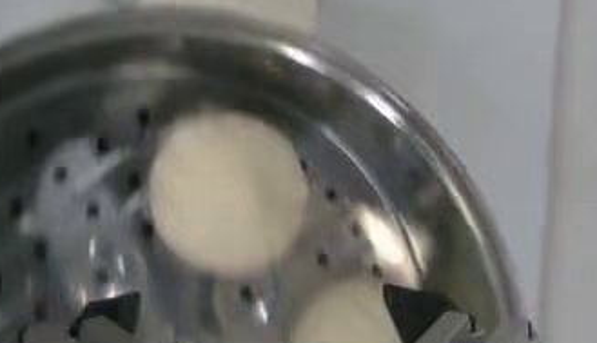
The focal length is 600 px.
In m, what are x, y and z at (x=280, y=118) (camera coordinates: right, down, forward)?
(-0.010, -0.026, 0.294)

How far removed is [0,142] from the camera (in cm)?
26.6

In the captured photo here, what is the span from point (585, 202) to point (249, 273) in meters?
0.34

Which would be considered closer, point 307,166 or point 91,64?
point 91,64

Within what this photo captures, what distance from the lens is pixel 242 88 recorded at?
0.29m

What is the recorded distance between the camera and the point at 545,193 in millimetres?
535

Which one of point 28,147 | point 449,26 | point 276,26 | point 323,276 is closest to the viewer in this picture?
point 276,26

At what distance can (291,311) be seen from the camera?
29.7 cm

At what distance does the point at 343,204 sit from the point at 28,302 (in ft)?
0.52

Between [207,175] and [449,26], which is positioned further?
[449,26]

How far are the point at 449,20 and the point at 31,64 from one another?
0.39 meters

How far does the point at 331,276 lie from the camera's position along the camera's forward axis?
302mm

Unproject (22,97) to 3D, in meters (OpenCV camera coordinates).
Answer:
(-0.125, -0.034, 0.259)

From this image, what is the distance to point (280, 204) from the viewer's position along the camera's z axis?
0.905ft

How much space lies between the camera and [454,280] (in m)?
0.29

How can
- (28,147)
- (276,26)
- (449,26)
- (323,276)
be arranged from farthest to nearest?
(449,26) → (323,276) → (28,147) → (276,26)

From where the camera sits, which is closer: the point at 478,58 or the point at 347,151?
the point at 347,151

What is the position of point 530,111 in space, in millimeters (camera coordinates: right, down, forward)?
(199, -52, 537)

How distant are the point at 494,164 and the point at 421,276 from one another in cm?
25.3

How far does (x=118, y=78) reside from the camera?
0.28 m

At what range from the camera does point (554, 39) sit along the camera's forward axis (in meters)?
0.55

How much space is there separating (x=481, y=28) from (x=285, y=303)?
341 mm

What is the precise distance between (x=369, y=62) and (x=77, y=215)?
29.1 cm
